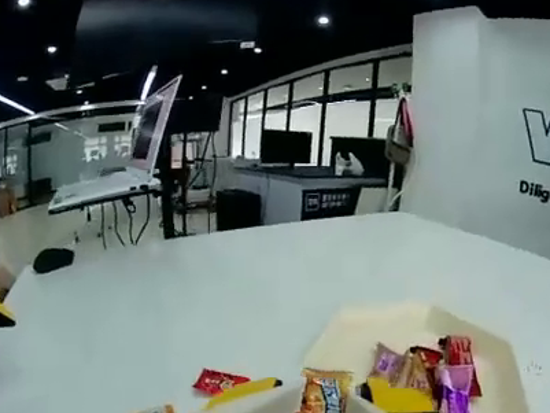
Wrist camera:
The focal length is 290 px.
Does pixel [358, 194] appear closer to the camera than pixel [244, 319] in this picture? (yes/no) No.
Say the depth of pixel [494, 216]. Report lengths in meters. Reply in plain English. Maybe 1.90m.
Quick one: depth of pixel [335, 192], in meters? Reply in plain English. I'd estimate 2.22m.
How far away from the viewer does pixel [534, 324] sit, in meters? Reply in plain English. Close to 0.26m.
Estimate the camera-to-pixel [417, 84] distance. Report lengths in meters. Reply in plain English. Depth: 2.19m.
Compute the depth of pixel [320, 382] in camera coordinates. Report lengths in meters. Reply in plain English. About 0.11m from the camera.
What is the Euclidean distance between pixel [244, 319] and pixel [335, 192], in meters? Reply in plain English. I'd say 1.98m.
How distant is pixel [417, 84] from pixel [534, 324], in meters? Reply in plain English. approx 2.48m
